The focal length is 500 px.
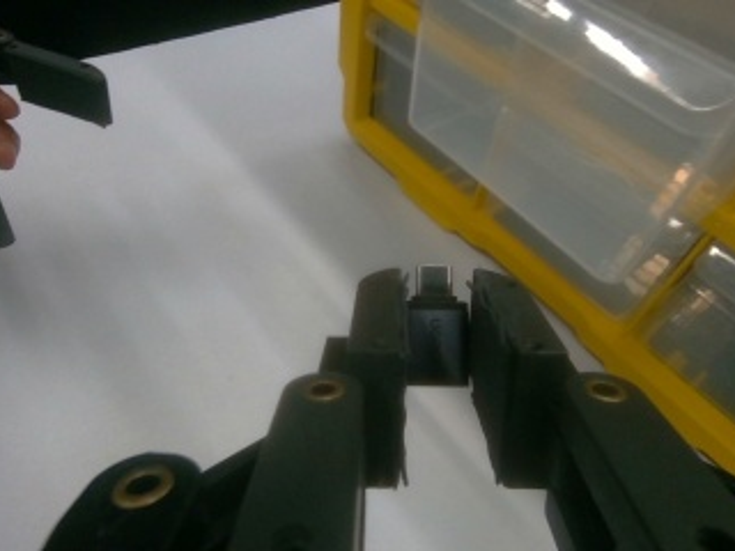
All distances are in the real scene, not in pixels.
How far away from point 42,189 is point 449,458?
0.312m

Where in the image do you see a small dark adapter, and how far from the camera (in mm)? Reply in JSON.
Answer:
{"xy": [435, 329], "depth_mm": 89}

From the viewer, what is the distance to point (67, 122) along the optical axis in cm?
38.8

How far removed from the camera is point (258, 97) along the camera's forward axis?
0.431 metres

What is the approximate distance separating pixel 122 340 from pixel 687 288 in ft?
0.958

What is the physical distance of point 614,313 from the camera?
277mm

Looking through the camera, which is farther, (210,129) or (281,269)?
(210,129)

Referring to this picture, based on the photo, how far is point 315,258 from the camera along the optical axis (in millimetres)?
324

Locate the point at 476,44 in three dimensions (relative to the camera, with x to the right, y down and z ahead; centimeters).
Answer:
(3.8, -8.1, 17.2)

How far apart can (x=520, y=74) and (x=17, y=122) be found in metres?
0.383

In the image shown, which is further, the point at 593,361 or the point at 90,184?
the point at 90,184

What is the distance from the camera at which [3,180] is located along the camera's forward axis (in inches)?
13.55

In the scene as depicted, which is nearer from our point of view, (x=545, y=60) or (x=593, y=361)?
(x=545, y=60)

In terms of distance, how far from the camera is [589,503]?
6.0 centimetres

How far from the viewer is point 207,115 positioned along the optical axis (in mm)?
410

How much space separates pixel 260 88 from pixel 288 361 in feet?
0.894

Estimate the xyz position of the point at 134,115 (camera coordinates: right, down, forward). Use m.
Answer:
(-0.183, -0.126, 0.402)

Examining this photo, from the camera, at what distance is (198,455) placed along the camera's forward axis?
9.51 inches
